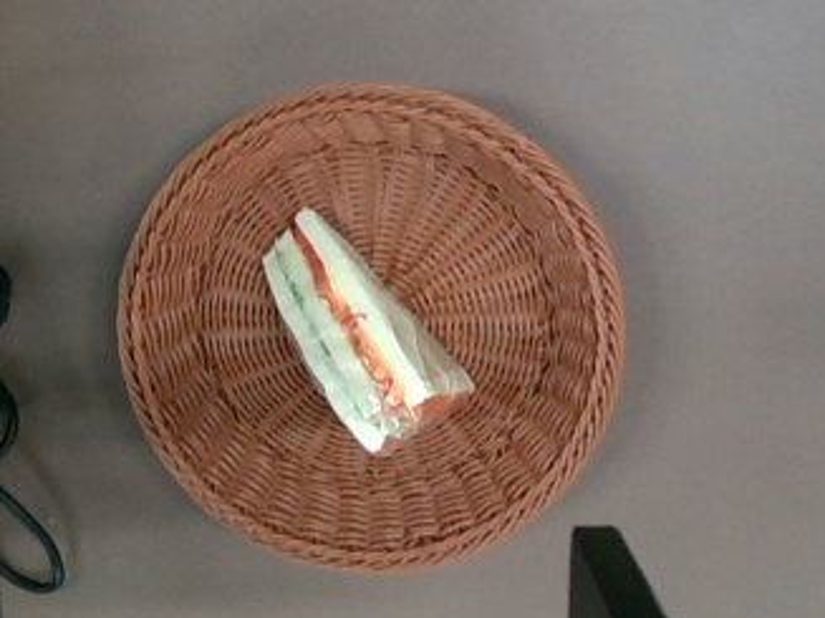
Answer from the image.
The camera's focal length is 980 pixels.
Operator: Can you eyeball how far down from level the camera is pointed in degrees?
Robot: 74 deg
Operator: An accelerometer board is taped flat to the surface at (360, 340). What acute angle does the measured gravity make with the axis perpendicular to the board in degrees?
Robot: 42 deg
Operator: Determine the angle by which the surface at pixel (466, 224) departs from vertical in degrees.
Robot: 88 deg
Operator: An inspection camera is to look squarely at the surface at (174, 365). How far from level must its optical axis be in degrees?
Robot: 31 deg
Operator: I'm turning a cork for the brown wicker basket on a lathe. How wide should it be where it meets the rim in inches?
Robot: 11 inches
